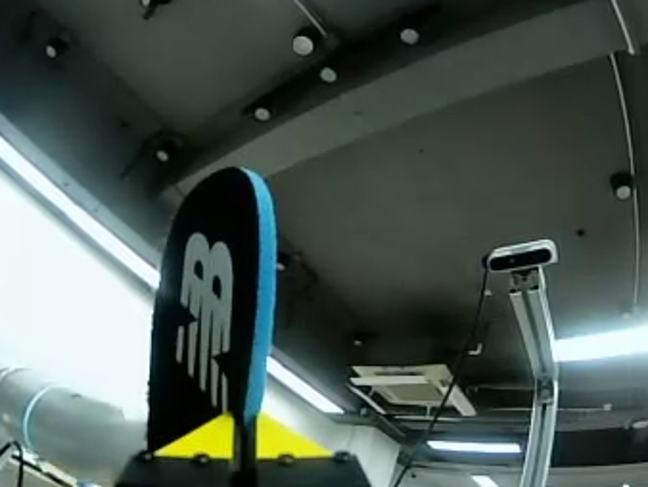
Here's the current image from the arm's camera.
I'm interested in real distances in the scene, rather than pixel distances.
line length point <110, 20> to point <491, 221>:
2.89 meters
point <135, 194> range from camera:
2.94 meters
point <328, 326> distance to camera:
4.28 meters
farther one between point <52, 332> and point <392, 461>:
Point <392, 461>
point <491, 221> camera distance:
2.56 meters
estimated 3D distance, point <52, 332> to point <328, 326>:
2.75 meters
estimated 3D distance, point <135, 194> to point <392, 461>:
4.52 meters
